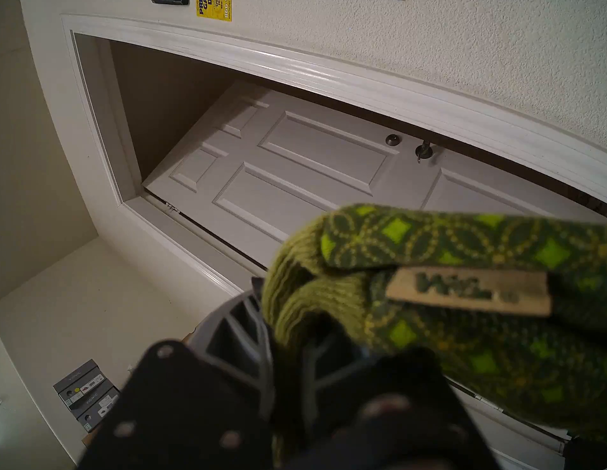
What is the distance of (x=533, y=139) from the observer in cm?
36.3

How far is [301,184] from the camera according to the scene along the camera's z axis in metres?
1.295

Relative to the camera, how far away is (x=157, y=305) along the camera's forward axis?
1717 millimetres

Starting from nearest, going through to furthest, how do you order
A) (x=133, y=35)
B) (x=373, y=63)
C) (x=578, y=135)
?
(x=578, y=135), (x=373, y=63), (x=133, y=35)

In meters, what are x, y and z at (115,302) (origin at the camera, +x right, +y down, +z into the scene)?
(-1.096, 0.411, 1.713)

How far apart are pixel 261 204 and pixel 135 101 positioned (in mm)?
747

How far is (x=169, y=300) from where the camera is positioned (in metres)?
1.743

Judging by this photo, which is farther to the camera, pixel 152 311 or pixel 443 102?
pixel 152 311

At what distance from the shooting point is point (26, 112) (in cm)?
128.0

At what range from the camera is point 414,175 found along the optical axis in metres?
1.243

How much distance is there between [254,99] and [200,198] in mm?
621

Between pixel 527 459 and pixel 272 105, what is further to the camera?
pixel 272 105

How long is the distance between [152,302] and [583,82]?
1.953 m

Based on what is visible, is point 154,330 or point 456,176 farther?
point 154,330

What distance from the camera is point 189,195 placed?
4.531ft

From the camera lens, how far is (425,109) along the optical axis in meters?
0.422

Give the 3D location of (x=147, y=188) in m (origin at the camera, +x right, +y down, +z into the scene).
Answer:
(-0.764, -0.221, 1.444)

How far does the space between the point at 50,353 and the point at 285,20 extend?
1990 millimetres

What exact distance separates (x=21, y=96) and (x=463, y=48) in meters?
1.882

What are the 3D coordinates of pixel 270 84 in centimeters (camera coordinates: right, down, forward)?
(-17.4, -81.5, 159.5)

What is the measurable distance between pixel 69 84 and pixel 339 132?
1187 millimetres

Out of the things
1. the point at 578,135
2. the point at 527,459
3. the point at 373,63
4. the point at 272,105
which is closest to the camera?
the point at 578,135

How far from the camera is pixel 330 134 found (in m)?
1.385
